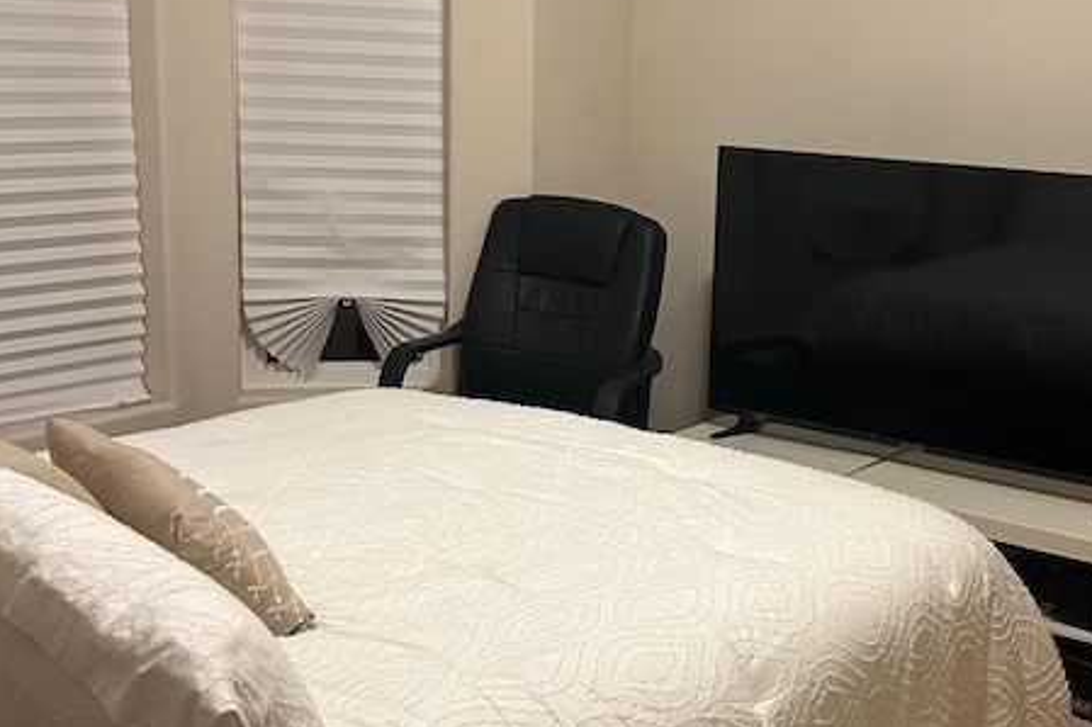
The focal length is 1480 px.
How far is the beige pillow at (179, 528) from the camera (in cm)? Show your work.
Edge pixels: (48, 423), (313, 616)
Actual size ≈ 41.1 cm
Size in the image = √((313 − 48)² + (616 − 423)²) = 328 px
Distance = focal length × actual size / size in the image = 1480 × 41.1 / 328 = 185.5 cm
